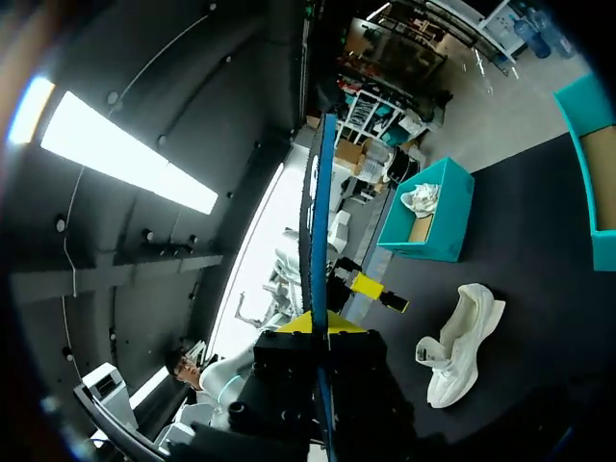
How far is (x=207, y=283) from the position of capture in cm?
463.0

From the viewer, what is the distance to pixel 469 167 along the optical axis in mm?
1564

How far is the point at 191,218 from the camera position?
10.962ft

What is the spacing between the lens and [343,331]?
8.8 cm

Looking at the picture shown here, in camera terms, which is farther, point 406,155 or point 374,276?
point 406,155

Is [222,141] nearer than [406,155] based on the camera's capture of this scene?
No

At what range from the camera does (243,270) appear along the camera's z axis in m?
4.769

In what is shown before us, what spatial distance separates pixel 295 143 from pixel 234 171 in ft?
5.827

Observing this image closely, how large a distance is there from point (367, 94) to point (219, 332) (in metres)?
6.308

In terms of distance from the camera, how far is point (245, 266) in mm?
4780

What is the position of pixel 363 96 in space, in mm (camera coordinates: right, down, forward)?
(697, -2327, 2720)

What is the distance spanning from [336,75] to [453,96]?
6.408 feet

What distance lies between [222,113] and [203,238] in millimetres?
2784

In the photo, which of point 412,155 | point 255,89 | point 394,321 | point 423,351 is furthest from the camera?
point 255,89

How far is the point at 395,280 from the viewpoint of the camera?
833 mm

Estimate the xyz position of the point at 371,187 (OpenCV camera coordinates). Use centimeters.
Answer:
(90.7, -90.9, 353.8)

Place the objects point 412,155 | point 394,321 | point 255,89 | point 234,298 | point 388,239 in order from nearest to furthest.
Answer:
1. point 394,321
2. point 388,239
3. point 412,155
4. point 255,89
5. point 234,298

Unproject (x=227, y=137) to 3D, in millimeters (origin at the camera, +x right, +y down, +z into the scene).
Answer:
(-1830, -1952, 3305)

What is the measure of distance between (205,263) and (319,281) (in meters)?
4.547

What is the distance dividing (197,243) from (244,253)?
4.047 feet

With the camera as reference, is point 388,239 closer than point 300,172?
Yes

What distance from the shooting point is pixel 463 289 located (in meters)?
0.315

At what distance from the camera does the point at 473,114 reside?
63.12 inches
